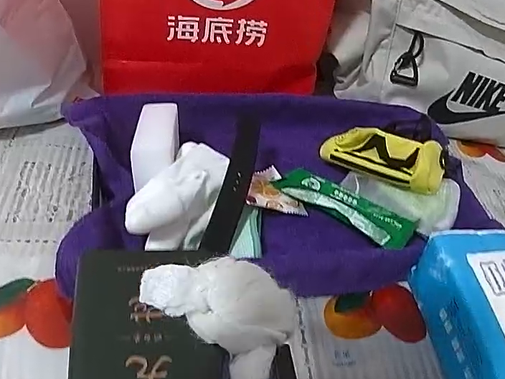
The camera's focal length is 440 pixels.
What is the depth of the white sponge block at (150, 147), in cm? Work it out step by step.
Real size ~ 3.4 cm
Edge pixels: (130, 147), (178, 147)
Size in the image = 178 - 130 = 48 px
Distance from the camera = focal length * real size / size in the image = 440 * 3.4 / 48 = 31.2 cm
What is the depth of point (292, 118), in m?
0.435
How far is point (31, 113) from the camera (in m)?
0.364
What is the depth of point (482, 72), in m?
0.438
